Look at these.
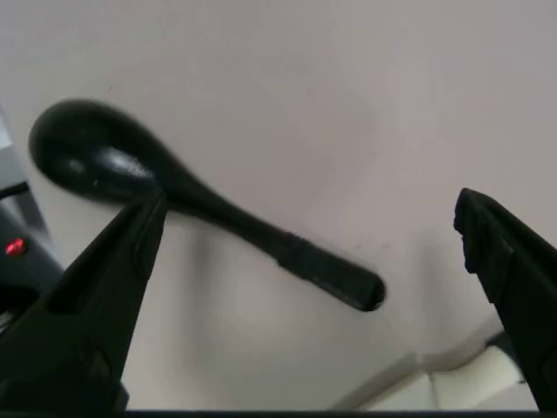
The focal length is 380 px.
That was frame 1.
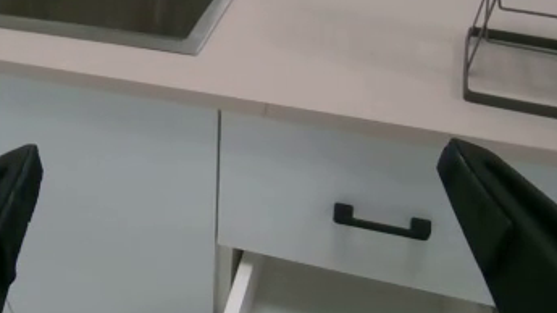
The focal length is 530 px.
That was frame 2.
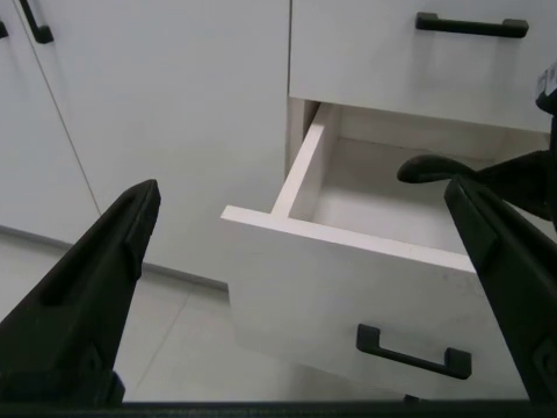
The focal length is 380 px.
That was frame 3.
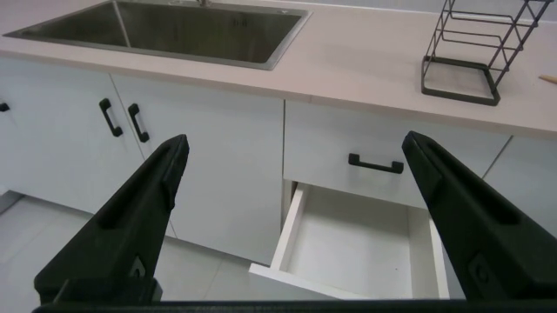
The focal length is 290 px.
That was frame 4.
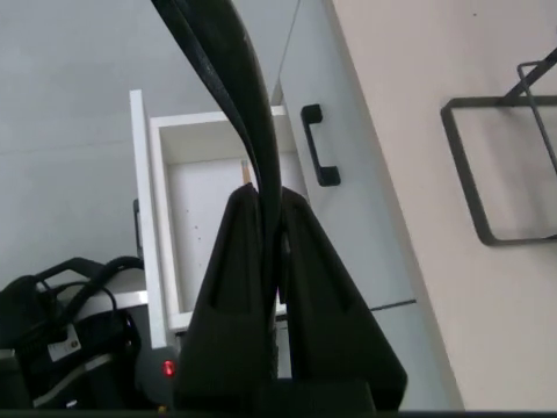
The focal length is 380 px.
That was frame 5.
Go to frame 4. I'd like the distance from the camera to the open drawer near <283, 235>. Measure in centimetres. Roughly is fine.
The open drawer near <283, 235> sits about 61 cm away.

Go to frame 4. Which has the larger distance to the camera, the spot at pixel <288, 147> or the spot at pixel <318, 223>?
The spot at pixel <318, 223>, by depth.

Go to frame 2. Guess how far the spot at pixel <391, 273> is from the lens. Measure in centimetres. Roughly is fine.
Maybe 65 cm.

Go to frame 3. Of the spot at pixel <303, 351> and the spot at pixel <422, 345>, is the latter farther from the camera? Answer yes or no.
No

